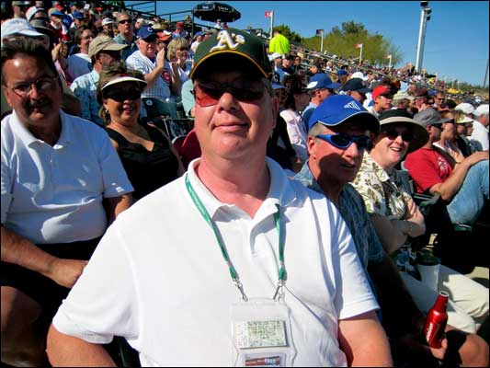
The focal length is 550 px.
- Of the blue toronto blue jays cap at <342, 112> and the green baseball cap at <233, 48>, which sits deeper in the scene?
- The blue toronto blue jays cap is deeper.
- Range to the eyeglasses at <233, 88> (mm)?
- Roughly 1150 mm from the viewpoint.
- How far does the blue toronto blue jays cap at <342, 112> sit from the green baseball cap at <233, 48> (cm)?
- Approximately 57.3 cm.
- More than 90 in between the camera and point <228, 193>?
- No.
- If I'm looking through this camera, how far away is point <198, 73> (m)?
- It's roughly 1.155 m from the lens.
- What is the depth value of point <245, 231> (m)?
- About 1.103 m from the camera.
